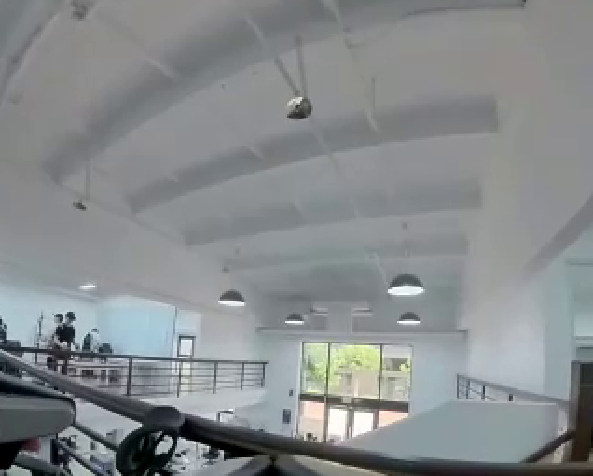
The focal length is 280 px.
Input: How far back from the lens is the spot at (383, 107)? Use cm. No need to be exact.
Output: 292 cm
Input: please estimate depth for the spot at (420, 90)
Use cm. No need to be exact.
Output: 266 cm
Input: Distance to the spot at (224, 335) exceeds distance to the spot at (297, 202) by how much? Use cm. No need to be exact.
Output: 101 cm
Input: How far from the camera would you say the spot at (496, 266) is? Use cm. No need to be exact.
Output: 324 cm
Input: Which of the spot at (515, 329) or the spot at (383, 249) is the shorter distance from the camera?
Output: the spot at (515, 329)
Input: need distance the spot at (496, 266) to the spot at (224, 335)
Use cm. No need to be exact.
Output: 506 cm
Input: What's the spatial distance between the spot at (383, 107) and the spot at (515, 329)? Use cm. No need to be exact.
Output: 299 cm
